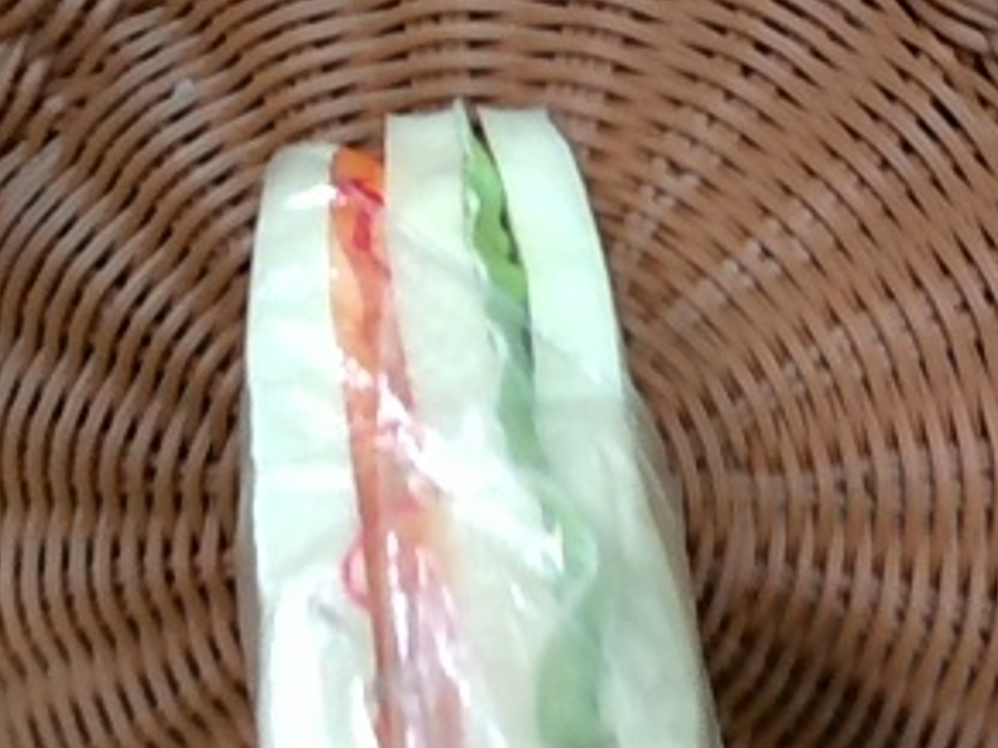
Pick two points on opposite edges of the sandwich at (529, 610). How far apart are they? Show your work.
True span ≈ 5.2 cm
Edges: (251, 618), (690, 606)
Apparent span = √((690 − 251)² + (618 − 606)²) = 439 px
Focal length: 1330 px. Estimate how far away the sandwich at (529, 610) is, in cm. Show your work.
Distance = focal length × true span ÷ apparent span = 1330 × 5.2 ÷ 439 = 15.8 cm
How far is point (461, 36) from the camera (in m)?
0.224
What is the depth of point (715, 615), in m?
0.230
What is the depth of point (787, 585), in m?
0.230
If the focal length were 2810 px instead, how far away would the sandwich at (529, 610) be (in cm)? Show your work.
Distance = focal length × true span ÷ apparent span = 2810 × 5.2 ÷ 439 = 33.3 cm
